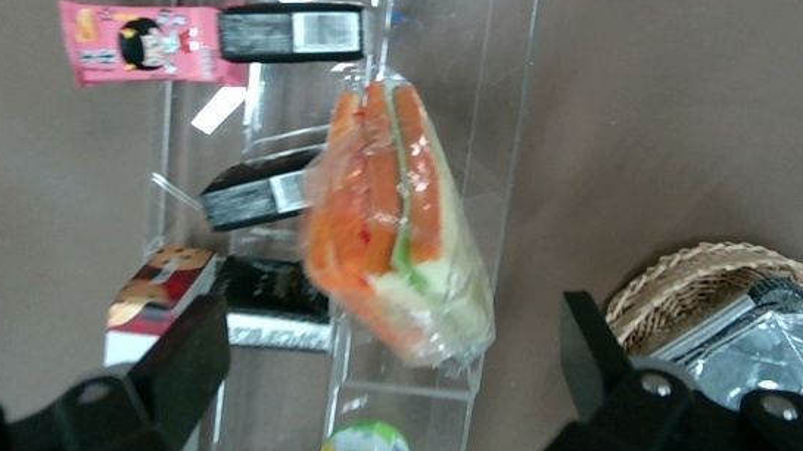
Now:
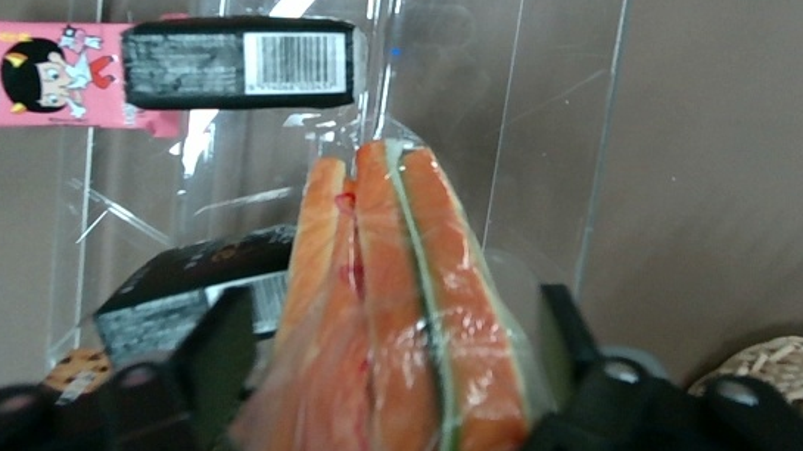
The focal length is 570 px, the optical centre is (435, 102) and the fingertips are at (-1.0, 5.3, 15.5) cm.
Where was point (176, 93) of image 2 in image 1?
[250, 52]
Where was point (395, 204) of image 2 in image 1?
[387, 116]
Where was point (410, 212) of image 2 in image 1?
[395, 119]
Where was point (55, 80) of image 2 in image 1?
[154, 47]
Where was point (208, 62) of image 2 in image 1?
[271, 32]
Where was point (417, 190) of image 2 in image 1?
[402, 108]
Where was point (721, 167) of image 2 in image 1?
[648, 115]
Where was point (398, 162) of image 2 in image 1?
[391, 93]
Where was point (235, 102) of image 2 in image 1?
[287, 57]
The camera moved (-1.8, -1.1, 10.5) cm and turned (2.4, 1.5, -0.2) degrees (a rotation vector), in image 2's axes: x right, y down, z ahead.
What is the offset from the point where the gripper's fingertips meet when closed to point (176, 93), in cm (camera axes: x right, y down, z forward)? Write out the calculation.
In image 1: (250, 52)
Lens distortion: small
Without the rotation = (250, 52) rotated by (-2.4, -1.5, 0.2) degrees = (234, 75)
Parallax in x = 234 - 176 = 58 px
Pixels from centre = 234 - 435 = -201 px
Depth = (focal length * move right - pixels from centre * move ahead) / parallax = (570 * (-1.8) - (-201) * 10.5) / 58 = (-1026 - (-2110.5)) / 58 = 1084.5 / 58 = 18.7 cm
Right of the camera = (x - centre x) * depth / focal length = (176 - 435) * 18.7 / 570 = -8.5 cm
Down from the camera = (y - centre y) * depth / focal length = (93 - 102) * 18.7 / 570 = -0.3 cm
Offset = (right, down, depth) - fingertips = (-8.5, -0.3, 18.7) - (-1.0, 5.3, 15.5) = (-7.5, -5.6, 3.2) cm
Is that point where the fingertips would close? no
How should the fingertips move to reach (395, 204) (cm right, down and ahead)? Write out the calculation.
In image 1: (387, 116)
Lens distortion: small
Without the rotation = (387, 116) rotated by (-2.4, -1.5, 0.2) degrees = (372, 140)
Parallax in y = 140 - 204 = -64 px
Pixels from centre = 140 - 102 = 38 px
Depth = (focal length * move down - pixels from centre * move ahead) / parallax = (570 * (-1.1) - 38 * 10.5) / (-64) = (-627 - 399) / (-64) = -1026 / (-64) = 16.0 cm
Right of the camera = (x - centre x) * depth / focal length = (395 - 435) * 16.0 / 570 = -1.1 cm
Down from the camera = (y - centre y) * depth / focal length = (204 - 102) * 16.0 / 570 = 2.9 cm
Offset = (right, down, depth) - fingertips = (-1.1, 2.9, 16.0) - (-1.0, 5.3, 15.5) = (-0.1, -2.4, 0.5) cm
Is that point where the fingertips would close? no
